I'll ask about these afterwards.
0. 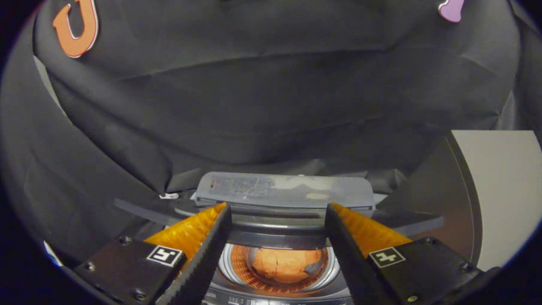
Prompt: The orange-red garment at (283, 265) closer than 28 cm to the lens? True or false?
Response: false

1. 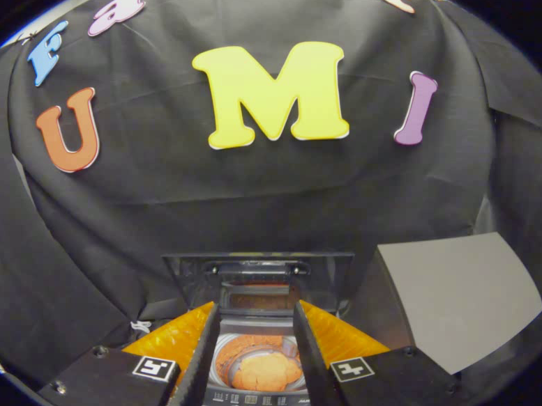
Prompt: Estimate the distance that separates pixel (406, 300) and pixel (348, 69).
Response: ~58.6 cm

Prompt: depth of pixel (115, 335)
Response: ~79.1 cm

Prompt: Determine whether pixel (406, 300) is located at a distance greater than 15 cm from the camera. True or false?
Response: true

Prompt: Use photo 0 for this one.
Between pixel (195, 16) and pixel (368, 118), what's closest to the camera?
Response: pixel (195, 16)

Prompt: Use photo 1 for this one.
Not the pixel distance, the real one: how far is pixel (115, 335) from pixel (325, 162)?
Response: ~140.7 cm

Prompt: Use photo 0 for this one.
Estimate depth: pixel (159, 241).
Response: ~8.7 cm

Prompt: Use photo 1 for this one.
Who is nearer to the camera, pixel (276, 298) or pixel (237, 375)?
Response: pixel (276, 298)

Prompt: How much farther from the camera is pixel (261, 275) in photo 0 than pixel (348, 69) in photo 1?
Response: 16.6 cm

